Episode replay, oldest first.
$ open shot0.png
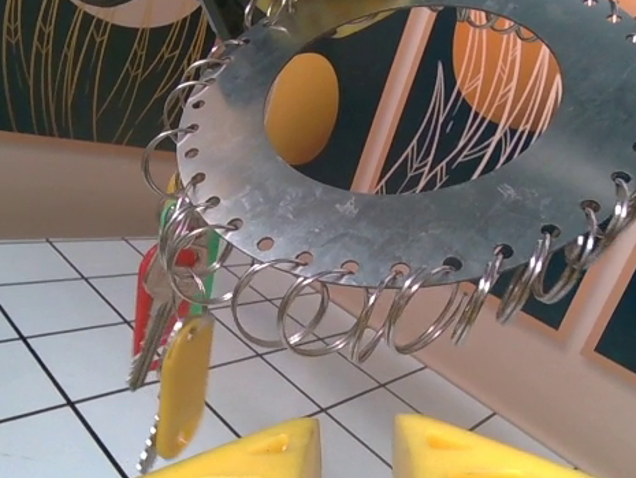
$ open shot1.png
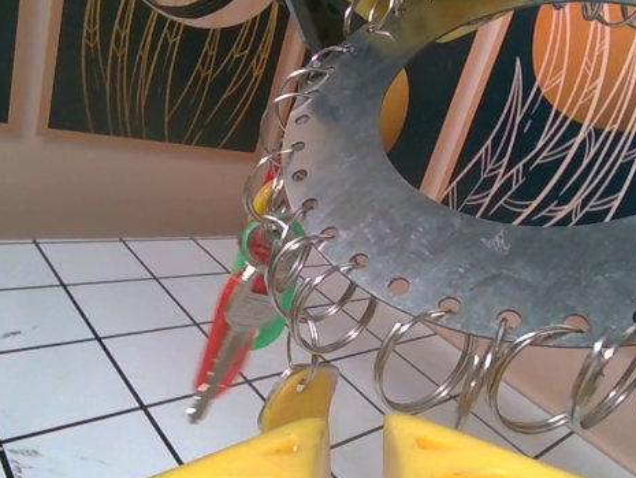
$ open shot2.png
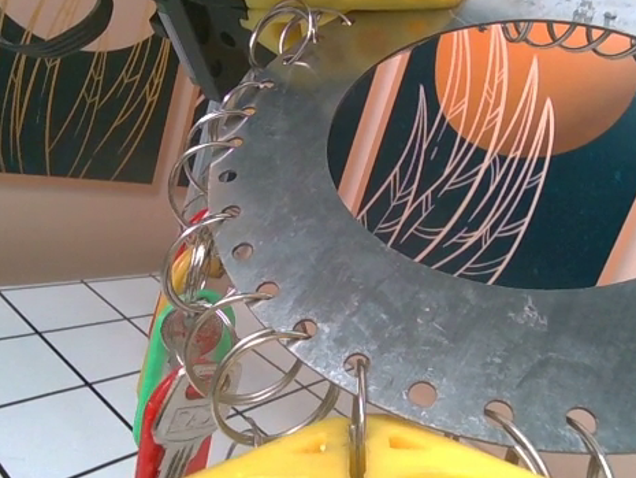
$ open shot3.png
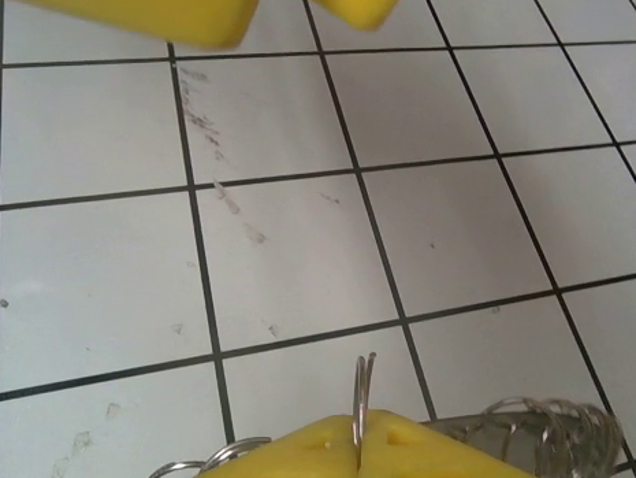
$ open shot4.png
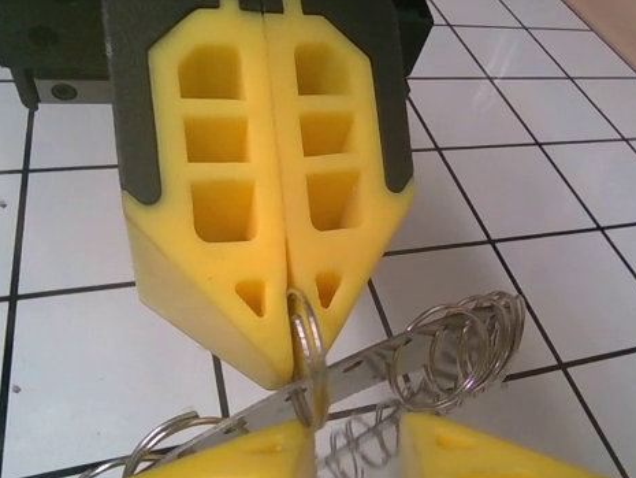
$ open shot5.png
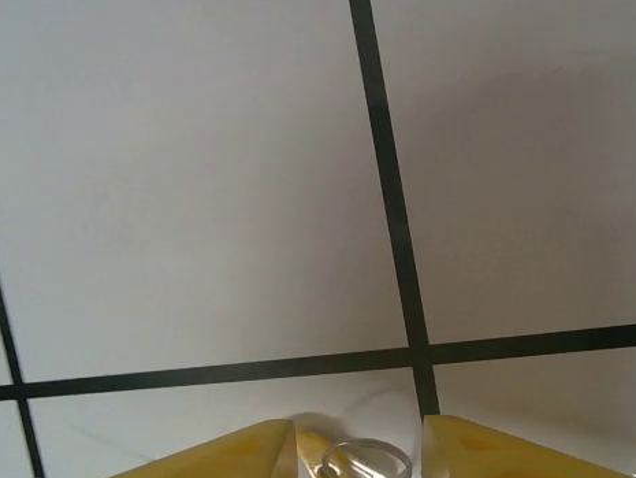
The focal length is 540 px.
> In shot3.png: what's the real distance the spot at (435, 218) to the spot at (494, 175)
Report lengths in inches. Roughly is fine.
2
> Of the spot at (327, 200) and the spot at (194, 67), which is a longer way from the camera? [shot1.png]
spot at (194, 67)
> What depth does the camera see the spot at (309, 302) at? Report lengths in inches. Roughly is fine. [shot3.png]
11
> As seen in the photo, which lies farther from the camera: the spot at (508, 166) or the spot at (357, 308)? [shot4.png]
spot at (508, 166)
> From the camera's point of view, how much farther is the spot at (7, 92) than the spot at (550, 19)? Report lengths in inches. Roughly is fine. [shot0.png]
20
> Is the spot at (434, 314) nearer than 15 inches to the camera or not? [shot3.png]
yes
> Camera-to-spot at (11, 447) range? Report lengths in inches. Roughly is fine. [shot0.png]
15
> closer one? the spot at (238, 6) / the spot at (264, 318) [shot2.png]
spot at (264, 318)
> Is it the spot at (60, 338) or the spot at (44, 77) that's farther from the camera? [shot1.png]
spot at (44, 77)
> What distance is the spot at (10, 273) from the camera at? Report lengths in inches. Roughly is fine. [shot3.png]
11
